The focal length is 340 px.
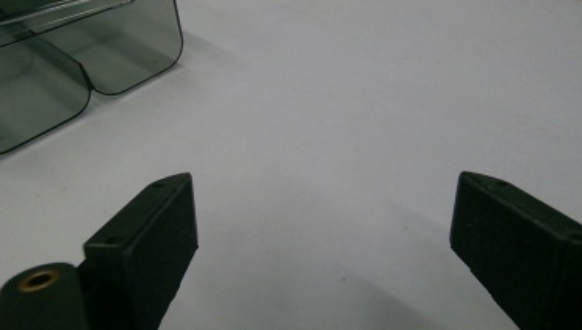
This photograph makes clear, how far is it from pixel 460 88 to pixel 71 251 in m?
0.215

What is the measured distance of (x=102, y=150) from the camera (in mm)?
161

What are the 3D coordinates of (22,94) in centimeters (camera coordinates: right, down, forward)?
(-11.7, -3.1, 14.9)

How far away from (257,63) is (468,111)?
128 millimetres

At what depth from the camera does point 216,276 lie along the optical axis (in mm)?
122

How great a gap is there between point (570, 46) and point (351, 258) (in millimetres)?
244

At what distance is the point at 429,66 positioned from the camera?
21.8 centimetres

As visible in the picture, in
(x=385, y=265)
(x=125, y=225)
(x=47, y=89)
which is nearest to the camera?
(x=125, y=225)

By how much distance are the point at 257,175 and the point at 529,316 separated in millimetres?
110

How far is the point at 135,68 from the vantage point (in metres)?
0.185

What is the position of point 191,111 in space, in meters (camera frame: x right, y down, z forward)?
(-0.053, -0.028, 0.182)

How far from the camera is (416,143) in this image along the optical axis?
17.2cm

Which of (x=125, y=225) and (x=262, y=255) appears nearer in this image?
(x=125, y=225)

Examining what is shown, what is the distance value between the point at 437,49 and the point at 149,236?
230 millimetres

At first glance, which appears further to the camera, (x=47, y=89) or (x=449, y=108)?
(x=449, y=108)

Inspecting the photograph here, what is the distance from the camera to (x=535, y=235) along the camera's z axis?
0.218ft

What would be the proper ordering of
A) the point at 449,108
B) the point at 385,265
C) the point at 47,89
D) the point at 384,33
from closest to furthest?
1. the point at 385,265
2. the point at 47,89
3. the point at 449,108
4. the point at 384,33

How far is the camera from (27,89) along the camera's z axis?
0.149 metres

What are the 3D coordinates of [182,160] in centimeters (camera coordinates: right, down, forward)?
(-5.0, -0.2, 15.8)

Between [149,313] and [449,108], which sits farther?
[449,108]

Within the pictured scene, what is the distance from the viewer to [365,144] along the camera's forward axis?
169 millimetres

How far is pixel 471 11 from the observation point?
275mm
